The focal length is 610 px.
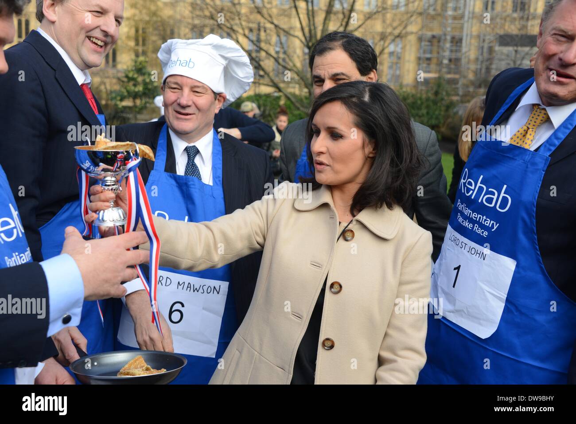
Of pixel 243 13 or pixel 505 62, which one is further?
pixel 505 62

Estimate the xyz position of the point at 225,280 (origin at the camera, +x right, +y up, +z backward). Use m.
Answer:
(-0.31, -0.33, -2.98)

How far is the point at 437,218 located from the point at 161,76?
25478 mm

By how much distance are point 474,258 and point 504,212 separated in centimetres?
24

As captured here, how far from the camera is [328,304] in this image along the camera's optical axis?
2.22m

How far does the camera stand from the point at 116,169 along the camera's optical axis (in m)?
2.02

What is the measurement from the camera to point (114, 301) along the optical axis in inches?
116

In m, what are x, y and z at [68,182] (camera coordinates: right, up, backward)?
(-0.92, 0.12, -2.54)

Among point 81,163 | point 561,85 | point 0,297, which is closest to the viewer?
point 0,297

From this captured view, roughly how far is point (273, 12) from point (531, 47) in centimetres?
1024

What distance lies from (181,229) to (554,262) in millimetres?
1396

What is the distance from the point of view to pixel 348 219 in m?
2.42

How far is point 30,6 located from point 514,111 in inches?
1161

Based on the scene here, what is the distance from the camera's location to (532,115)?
8.29 feet

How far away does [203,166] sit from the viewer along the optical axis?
3.16 meters

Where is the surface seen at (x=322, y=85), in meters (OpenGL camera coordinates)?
(0.19, 0.70, -3.36)

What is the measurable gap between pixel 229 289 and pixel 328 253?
86 cm

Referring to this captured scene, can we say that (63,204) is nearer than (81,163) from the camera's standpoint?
No

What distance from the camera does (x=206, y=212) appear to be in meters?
3.01

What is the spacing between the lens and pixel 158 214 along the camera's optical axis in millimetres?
2957

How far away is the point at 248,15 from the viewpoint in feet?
49.3

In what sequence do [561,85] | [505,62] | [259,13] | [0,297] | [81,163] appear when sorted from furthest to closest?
1. [505,62]
2. [259,13]
3. [561,85]
4. [81,163]
5. [0,297]
